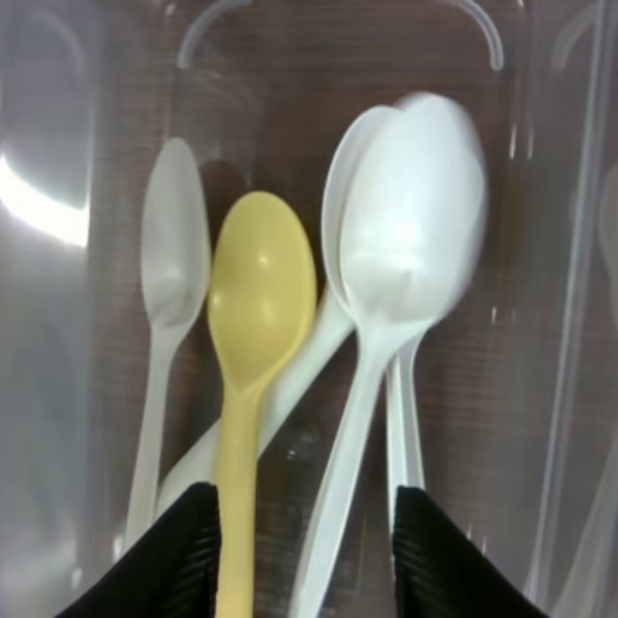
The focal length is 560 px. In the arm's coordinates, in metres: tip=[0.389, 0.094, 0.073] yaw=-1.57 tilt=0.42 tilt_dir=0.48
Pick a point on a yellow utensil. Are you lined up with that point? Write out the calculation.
Yellow utensil: at (263, 272)
Going straight down, the gripper lands at: (355, 411)
Offset right in the image ≈ -0.026 m
Offset up in the image ≈ 0.041 m
Image right, in the arm's axes = (cos(yaw), sin(yaw)) = (cos(-1.57), sin(-1.57)) = (0.001, -1.000)
Image up, in the arm's axes = (-sin(yaw), cos(yaw)) = (1.000, 0.001)
Move = offset right · image right + offset up · image up = -0.026 · (0.001, -1.000) + 0.041 · (1.000, 0.001) = (0.041, 0.026) m
Goal = tip + move = (0.389, 0.094) + (0.041, 0.026) = (0.430, 0.120) m
Distance to move = √(0.041² + 0.026²) = 0.049 m
Lined up (within 0.02 m)? 0.049 ≥ 0.02, so no
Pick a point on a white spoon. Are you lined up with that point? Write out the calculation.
White spoon: at (332, 332)
Going straight down, the gripper lands at: (355, 411)
Offset right in the image ≈ -0.007 m
Offset up in the image ≈ 0.024 m
Image right, in the arm's axes = (cos(yaw), sin(yaw)) = (cos(-1.57), sin(-1.57)) = (0.001, -1.000)
Image up, in the arm's axes = (-sin(yaw), cos(yaw)) = (1.000, 0.001)
Move = offset right · image right + offset up · image up = -0.007 · (0.001, -1.000) + 0.024 · (1.000, 0.001) = (0.024, 0.007) m
Goal = tip + move = (0.389, 0.094) + (0.024, 0.007) = (0.413, 0.101) m
Distance to move = √(0.024² + 0.007²) = 0.025 m
Lined up (within 0.02 m)? 0.025 ≥ 0.02, so no
